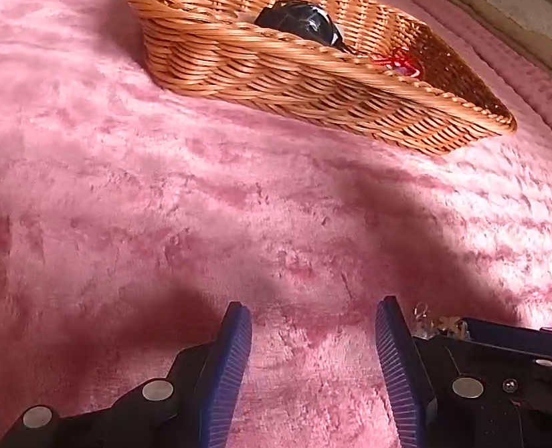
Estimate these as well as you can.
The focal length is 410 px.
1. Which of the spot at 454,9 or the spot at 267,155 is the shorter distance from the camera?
I'd say the spot at 267,155.
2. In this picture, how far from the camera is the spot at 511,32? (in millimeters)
938 mm, roughly.
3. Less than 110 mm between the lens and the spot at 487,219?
no
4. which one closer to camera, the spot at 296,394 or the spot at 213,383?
Looks like the spot at 213,383.
